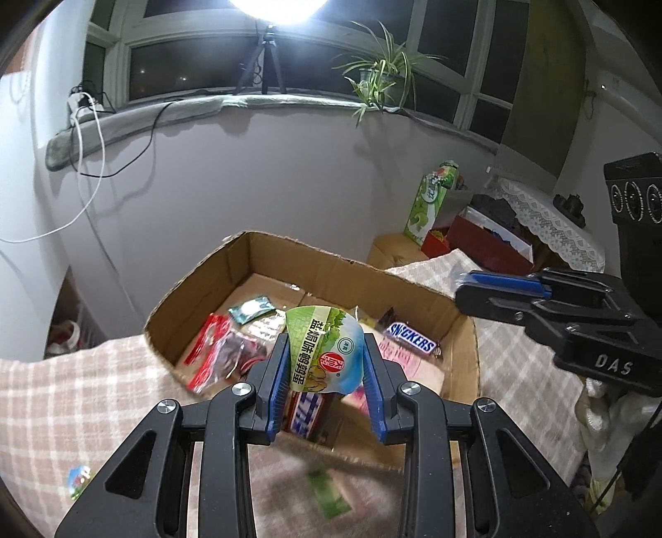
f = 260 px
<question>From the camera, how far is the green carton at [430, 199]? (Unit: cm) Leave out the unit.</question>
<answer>79.2</answer>
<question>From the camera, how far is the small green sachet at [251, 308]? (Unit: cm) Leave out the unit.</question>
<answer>25.1</answer>
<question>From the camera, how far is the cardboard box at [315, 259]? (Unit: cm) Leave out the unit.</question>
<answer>26.4</answer>
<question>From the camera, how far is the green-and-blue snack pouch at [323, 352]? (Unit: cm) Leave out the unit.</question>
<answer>10.5</answer>
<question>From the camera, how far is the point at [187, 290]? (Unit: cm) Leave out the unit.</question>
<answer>20.3</answer>
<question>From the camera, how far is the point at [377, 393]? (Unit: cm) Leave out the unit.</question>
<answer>7.9</answer>
